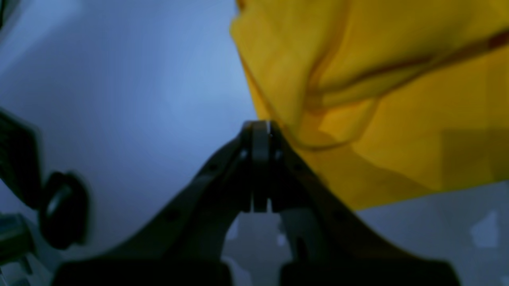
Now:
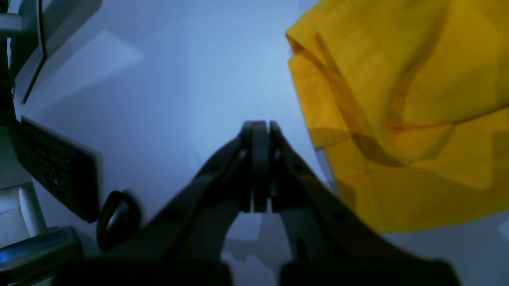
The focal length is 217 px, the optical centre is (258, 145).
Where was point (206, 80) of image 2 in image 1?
[155, 39]
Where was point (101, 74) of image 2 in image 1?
[38, 34]
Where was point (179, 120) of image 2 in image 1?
[127, 88]
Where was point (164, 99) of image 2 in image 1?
[109, 64]
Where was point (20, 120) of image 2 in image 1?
out of view
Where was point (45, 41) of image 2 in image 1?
out of view
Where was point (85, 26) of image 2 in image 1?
out of view
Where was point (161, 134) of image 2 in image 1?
[107, 104]
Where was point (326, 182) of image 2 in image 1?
hidden
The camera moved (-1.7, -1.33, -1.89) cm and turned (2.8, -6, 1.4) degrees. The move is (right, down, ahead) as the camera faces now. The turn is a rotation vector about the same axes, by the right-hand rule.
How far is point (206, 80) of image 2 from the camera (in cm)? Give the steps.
In image 1: (155, 39)
Lens distortion: small
Corrected for the turn = (155, 39) rotated by (-2.8, 6, -1.4) degrees = (181, 58)
Shift in x = 181 - 206 = -25 px
Pixels from centre = 181 - 258 = -77 px
Depth = (focal length * move right - pixels from centre * move ahead) / shift = (217 * (-1.7) - (-77) * (-1.89)) / (-25) = (-368.9 - 145.53) / (-25) = -514.43 / (-25) = 20.6 cm
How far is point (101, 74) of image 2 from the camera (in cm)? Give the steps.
In image 1: (38, 34)
Lens distortion: too large to triangulate
Depth by eye ≈ 30.5 cm
